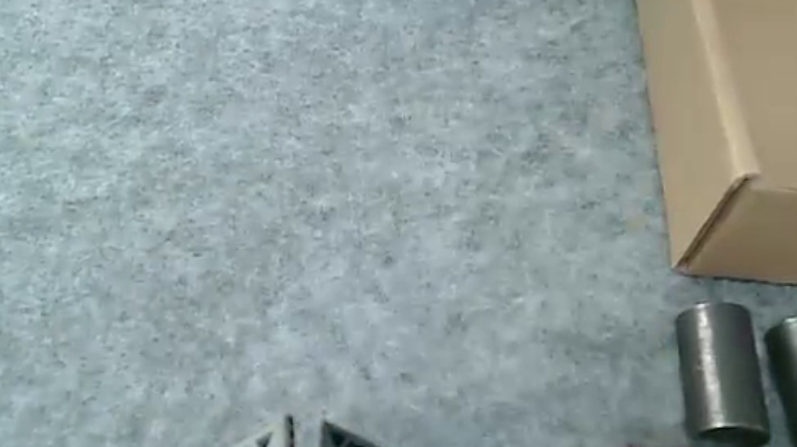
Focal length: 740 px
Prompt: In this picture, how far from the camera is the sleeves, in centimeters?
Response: About 17.2 centimetres.

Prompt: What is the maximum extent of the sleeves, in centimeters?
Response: Approximately 3.4 centimetres.

